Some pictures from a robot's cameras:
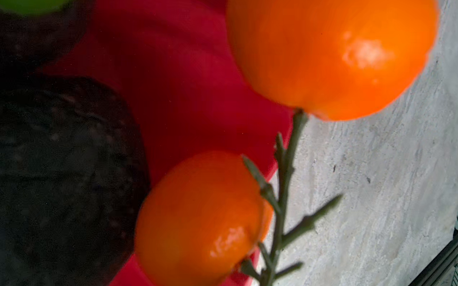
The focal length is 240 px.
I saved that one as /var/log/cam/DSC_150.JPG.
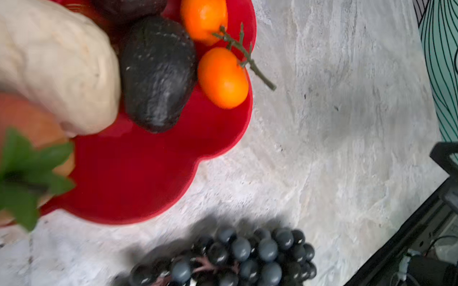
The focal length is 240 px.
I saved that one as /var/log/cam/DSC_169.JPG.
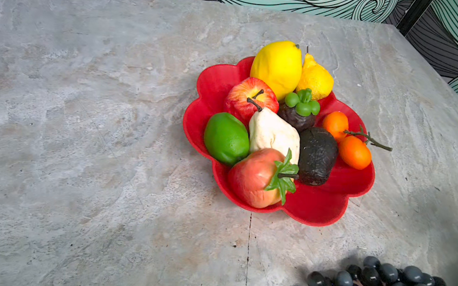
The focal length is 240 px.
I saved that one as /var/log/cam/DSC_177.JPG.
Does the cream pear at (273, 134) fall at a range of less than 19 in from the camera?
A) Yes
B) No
A)
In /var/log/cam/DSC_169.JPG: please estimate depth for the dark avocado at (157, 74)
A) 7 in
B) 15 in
A)
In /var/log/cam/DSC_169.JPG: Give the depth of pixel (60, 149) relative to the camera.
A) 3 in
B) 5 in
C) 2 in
B)
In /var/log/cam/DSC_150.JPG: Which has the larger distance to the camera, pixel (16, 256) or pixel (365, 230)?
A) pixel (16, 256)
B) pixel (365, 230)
B)
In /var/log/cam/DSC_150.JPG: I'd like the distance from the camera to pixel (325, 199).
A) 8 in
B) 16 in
A)
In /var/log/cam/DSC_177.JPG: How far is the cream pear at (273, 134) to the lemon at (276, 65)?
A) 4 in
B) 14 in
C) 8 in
A)
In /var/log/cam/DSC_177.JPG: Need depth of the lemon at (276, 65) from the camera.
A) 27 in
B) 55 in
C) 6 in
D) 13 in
D)
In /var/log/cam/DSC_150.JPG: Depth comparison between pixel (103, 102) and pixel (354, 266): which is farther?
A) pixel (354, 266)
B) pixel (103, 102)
A)
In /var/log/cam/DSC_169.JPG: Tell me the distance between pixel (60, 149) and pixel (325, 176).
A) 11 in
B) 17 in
A)
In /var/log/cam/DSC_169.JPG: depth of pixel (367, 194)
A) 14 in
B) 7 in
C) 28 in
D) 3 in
A)
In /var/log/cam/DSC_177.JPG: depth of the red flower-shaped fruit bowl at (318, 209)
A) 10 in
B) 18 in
A)
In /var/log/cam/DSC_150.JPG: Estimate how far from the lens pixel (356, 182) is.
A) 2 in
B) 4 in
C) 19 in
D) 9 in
D)
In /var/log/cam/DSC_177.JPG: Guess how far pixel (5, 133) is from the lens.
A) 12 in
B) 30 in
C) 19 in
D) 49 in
A)
